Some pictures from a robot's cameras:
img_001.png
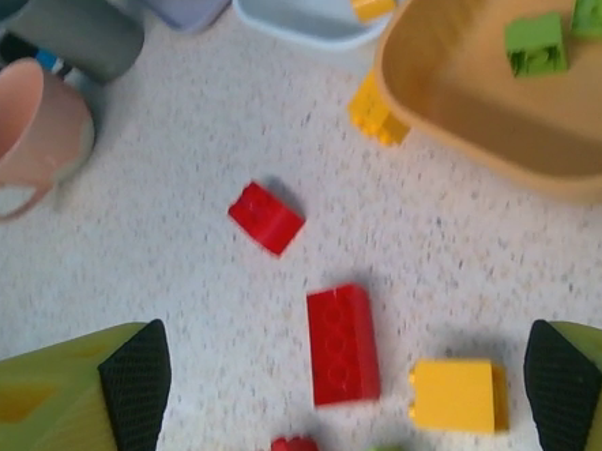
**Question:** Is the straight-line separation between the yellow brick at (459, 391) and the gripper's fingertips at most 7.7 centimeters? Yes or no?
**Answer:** no

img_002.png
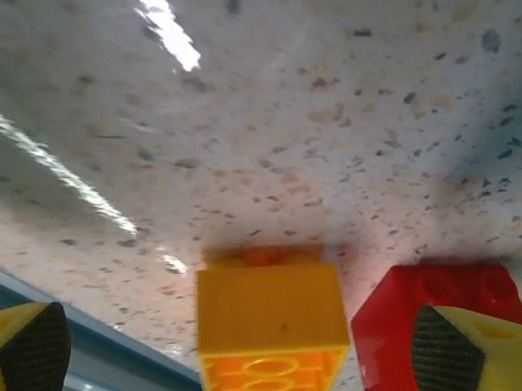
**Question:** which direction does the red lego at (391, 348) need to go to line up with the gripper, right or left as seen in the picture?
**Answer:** left

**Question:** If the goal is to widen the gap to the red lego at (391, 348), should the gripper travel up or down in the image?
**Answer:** up

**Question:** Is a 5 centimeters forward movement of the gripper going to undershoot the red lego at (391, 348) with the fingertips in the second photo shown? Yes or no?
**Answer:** no

